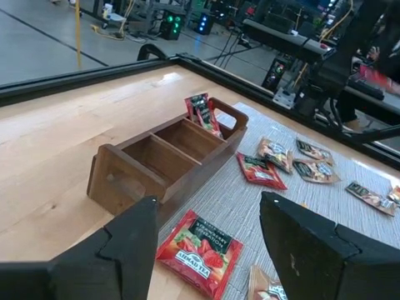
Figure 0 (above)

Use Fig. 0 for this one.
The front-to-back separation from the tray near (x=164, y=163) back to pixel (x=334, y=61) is 31.8 cm.
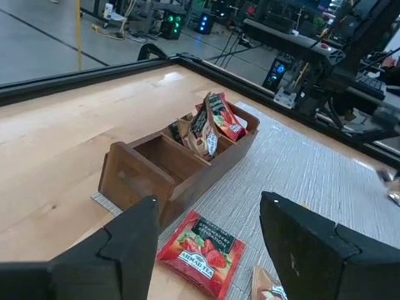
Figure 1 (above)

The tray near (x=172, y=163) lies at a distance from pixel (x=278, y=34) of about 102.6 cm.
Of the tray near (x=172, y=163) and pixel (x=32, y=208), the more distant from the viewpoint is the tray near (x=172, y=163).
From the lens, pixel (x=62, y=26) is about 342.5 cm away.
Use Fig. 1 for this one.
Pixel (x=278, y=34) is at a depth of 113.9 cm.
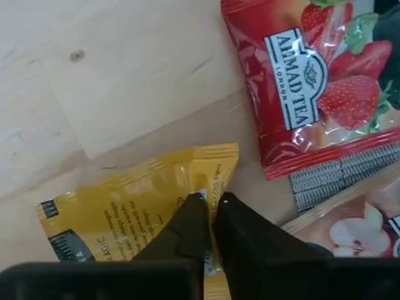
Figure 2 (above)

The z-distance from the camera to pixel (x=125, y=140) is 10.1 cm.
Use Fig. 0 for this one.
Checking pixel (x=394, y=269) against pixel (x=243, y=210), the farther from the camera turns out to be pixel (x=243, y=210).
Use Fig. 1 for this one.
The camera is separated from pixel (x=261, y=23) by 118.1 cm.
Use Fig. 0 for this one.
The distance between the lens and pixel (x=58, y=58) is 252.1 cm.
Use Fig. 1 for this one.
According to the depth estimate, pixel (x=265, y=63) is 385.2 cm from the camera.
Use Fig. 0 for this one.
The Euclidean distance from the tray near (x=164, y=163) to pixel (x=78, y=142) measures 11.5 cm.
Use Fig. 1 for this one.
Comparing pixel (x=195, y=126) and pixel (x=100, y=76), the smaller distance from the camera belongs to pixel (x=195, y=126).
